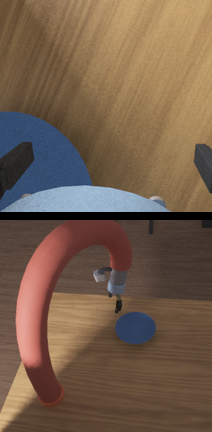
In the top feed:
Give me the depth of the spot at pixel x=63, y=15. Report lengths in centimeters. 20.4 cm
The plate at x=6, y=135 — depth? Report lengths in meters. 0.211 m
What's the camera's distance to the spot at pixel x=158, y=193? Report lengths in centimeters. 18.5 cm
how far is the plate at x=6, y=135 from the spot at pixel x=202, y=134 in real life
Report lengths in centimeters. 18.1 cm
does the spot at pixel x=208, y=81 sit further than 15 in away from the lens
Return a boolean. false
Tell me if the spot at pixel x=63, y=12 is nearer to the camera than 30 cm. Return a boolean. true
